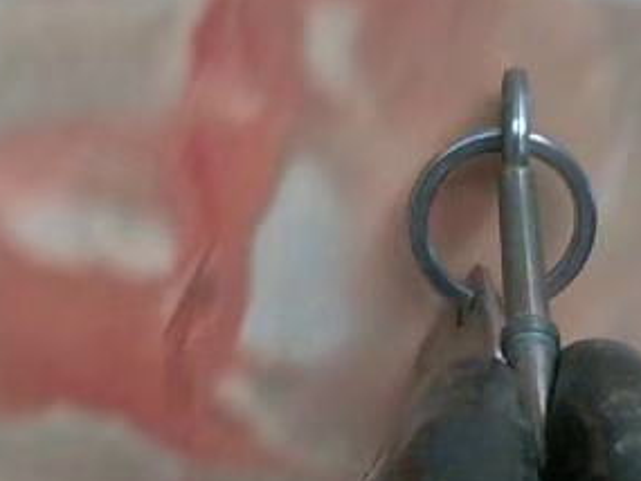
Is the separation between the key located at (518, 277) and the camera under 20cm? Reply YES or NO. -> YES.
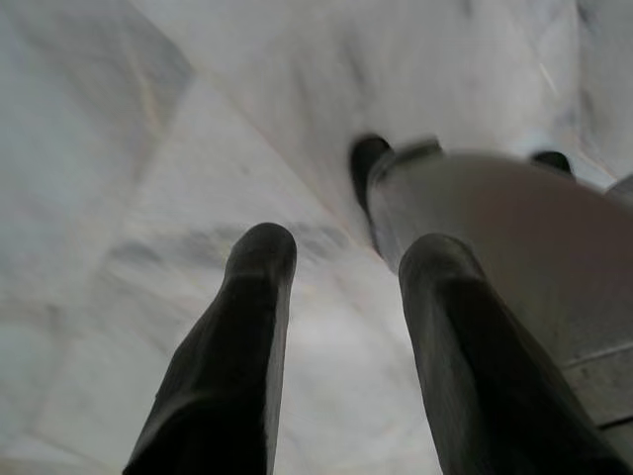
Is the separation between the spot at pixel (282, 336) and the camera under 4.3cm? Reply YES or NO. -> NO.
